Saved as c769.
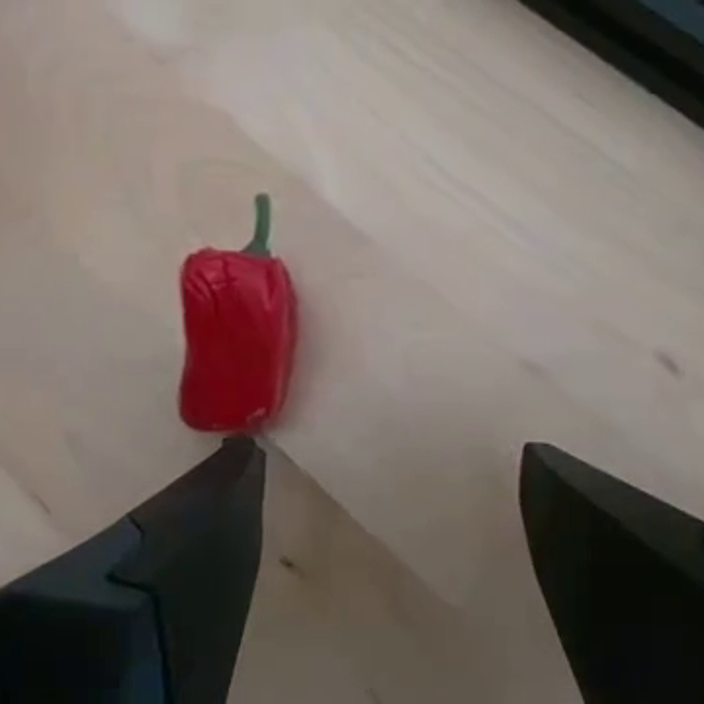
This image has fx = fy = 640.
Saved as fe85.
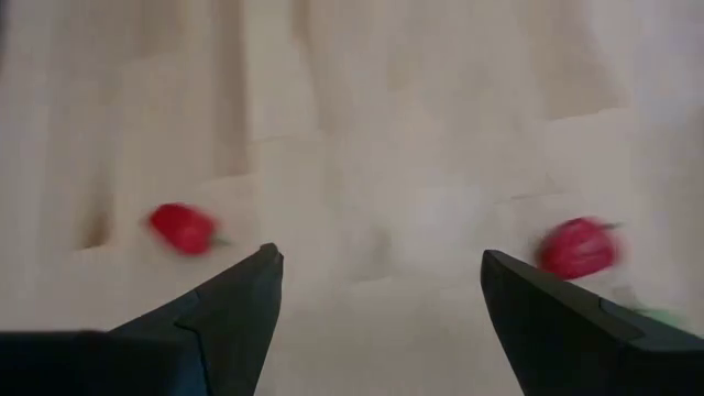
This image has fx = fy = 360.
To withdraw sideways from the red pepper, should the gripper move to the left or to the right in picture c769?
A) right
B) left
A) right
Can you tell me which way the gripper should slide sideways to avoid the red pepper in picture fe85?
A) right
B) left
A) right
